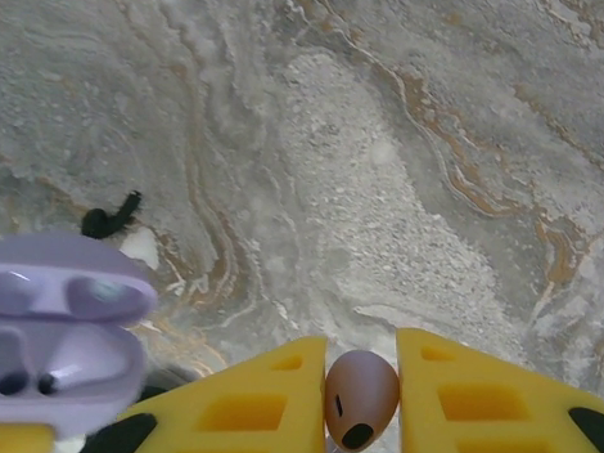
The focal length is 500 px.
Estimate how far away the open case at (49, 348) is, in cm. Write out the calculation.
True size: about 4.7 cm
Edges: (49, 233), (49, 425)
Size in the image = 425 - 233 = 192 px
Depth = focal length * true size / size in the image = 500 * 4.7 / 192 = 12.2 cm
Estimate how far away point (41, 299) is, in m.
0.127
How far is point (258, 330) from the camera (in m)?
0.235
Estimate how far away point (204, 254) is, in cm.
24.3
